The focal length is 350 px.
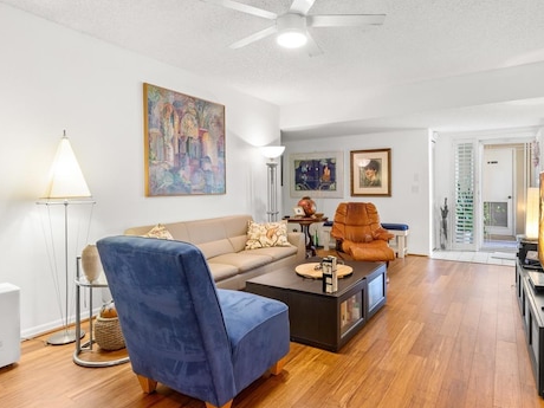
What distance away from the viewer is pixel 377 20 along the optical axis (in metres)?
2.20

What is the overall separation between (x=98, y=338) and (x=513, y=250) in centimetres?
641

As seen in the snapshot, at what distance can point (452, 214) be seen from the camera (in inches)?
246

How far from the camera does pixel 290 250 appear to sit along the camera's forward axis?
4485 millimetres

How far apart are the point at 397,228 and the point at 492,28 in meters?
3.37

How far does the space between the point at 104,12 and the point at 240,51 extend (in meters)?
1.29

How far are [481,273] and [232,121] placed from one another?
3940mm

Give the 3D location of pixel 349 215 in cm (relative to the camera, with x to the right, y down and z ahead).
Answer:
(109, 16, 489)

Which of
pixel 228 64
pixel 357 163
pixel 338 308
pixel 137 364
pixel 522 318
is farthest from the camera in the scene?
pixel 357 163

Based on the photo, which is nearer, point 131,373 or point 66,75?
point 131,373

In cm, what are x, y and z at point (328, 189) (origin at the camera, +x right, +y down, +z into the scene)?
(110, -29, 681)

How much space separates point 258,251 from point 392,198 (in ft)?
9.72

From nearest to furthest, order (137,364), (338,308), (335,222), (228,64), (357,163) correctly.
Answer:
(137,364)
(338,308)
(228,64)
(335,222)
(357,163)

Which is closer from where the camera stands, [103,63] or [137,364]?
[137,364]

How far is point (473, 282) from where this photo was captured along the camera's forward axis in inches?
167

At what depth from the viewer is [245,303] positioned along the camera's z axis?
7.30 ft

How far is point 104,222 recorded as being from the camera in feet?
11.5

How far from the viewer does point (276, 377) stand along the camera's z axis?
2.26m

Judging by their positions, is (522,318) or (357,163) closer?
(522,318)

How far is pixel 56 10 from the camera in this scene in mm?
2818

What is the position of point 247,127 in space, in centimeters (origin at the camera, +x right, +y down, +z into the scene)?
(-35, -115, 522)

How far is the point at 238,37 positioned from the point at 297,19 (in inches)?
43.7

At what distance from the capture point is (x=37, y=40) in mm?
2931
